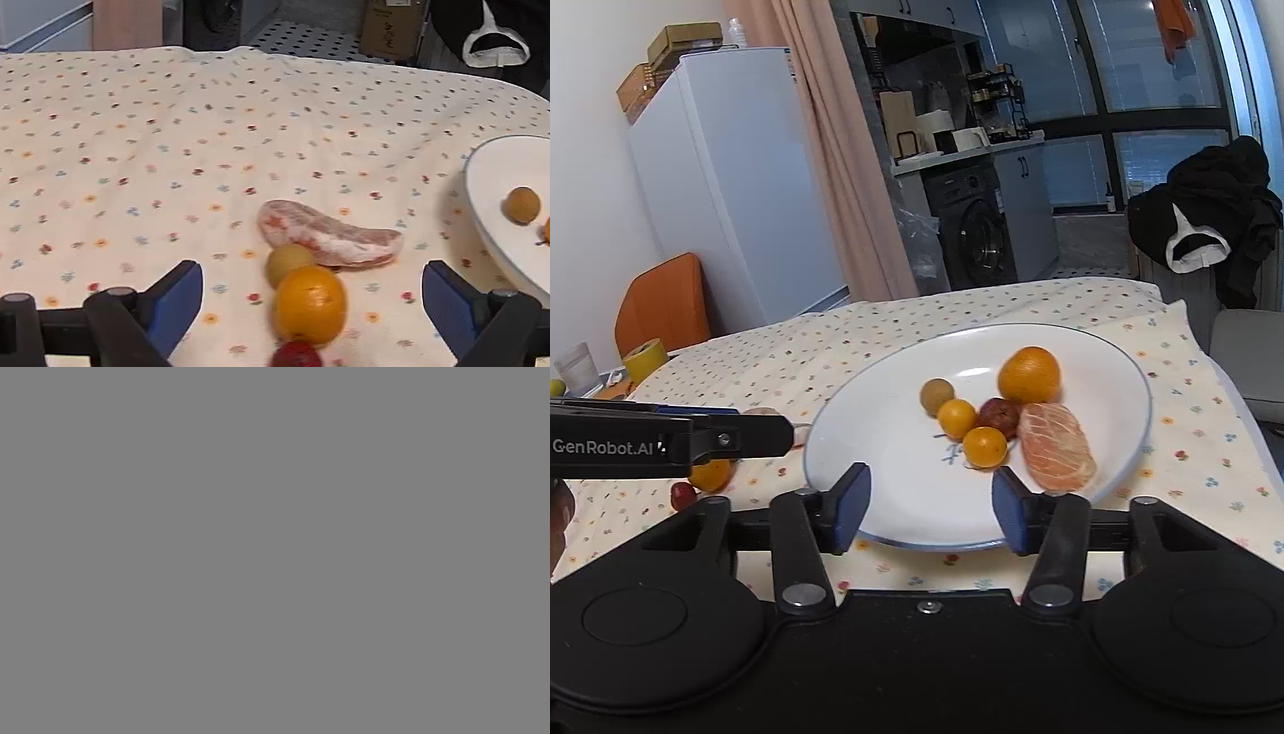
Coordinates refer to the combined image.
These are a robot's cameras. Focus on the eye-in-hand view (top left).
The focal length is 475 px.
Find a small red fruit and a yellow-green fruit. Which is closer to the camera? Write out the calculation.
Small red fruit: at (295, 365), depth ≈ 19.6 cm
Yellow-green fruit: at (289, 261), depth ≈ 24.5 cm
Comparison: 19.6 < 24.5
Answer: small red fruit
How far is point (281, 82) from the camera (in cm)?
44.2
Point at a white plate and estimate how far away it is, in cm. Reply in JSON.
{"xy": [496, 170], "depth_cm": 33.8}
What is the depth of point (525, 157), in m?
0.357
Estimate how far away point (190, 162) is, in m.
0.336
